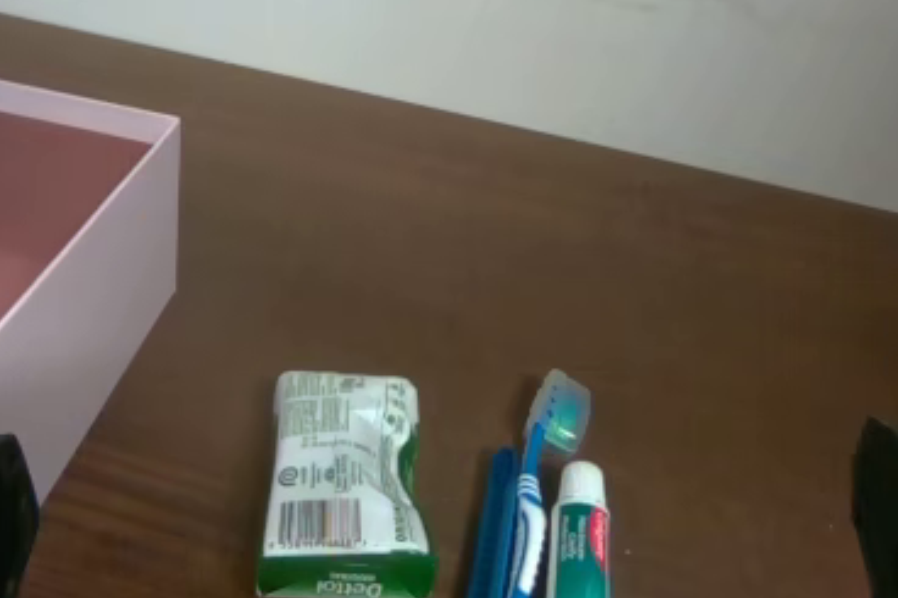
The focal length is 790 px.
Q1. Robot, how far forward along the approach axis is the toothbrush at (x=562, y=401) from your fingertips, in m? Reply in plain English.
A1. The toothbrush at (x=562, y=401): 0.203 m.

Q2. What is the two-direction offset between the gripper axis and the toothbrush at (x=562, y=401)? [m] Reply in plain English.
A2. It's 0.063 m right and 0.156 m down.

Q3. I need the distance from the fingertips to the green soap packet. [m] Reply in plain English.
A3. The green soap packet is 0.166 m away.

